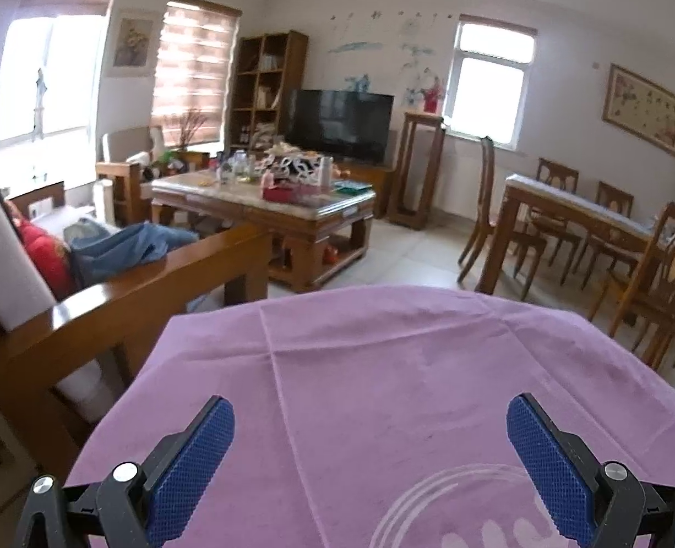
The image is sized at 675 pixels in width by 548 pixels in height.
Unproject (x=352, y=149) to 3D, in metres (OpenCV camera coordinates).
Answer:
(0.136, -1.325, 3.462)

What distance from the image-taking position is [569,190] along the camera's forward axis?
2.594 m

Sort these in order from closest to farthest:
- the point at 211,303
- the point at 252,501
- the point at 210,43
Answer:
1. the point at 252,501
2. the point at 211,303
3. the point at 210,43

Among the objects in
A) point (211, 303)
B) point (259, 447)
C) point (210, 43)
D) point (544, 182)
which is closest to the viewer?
point (259, 447)

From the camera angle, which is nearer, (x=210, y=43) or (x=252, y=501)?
(x=252, y=501)

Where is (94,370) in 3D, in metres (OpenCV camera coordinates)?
(-0.629, 0.224, 0.681)

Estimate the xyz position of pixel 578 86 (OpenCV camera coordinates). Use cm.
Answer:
(225.9, -193.2, 232.1)

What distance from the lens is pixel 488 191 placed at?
200.1 centimetres

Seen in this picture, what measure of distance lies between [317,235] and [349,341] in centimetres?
147.3

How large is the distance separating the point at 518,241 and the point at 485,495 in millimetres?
2163

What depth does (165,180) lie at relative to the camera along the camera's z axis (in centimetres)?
227.7

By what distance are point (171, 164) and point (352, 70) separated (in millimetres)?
2221

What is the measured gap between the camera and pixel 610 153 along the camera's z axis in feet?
7.732

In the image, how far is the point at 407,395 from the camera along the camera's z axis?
0.253 meters

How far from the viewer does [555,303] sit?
2.095m

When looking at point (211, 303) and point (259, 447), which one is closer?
point (259, 447)

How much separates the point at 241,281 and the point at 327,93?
3.192 meters

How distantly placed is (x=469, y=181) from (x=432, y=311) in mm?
3244

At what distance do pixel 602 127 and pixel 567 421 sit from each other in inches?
138.51

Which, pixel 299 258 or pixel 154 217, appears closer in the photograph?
pixel 299 258

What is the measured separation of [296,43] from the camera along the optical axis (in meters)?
3.435

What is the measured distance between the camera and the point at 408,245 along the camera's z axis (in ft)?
9.001

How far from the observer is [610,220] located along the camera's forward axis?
4.792 ft
